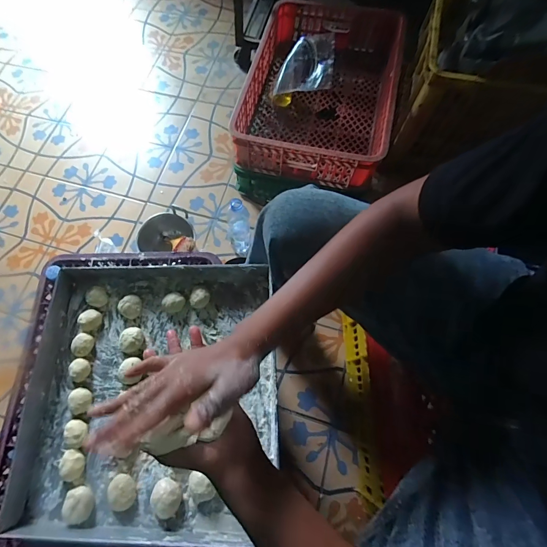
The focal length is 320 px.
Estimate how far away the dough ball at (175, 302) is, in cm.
66.9
